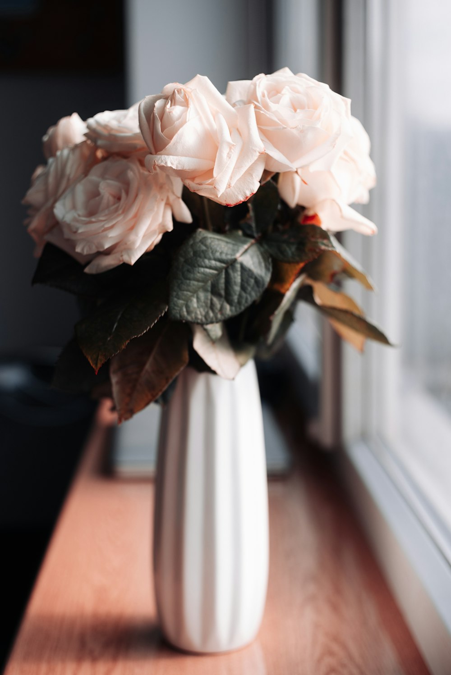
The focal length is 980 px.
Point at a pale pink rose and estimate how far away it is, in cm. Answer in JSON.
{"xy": [119, 212], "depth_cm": 71.2}
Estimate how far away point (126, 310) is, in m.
0.742
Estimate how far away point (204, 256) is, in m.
0.724
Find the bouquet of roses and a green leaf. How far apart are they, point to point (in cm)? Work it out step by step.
Bouquet of roses: pixel (199, 227), depth ≈ 78.6 cm
Green leaf: pixel (149, 366), depth ≈ 77.9 cm
Gap in the image plane ≈ 11.8 cm
Depth gap = 78.6 - 77.9 = 0.7 cm
Straight-line distance = sqrt(gap in the image plane^2 + depth gap^2) = sqrt(11.8^2 + 0.7^2) = 11.8 cm
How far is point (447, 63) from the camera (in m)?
0.916
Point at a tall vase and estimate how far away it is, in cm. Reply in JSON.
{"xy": [212, 513], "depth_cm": 83.3}
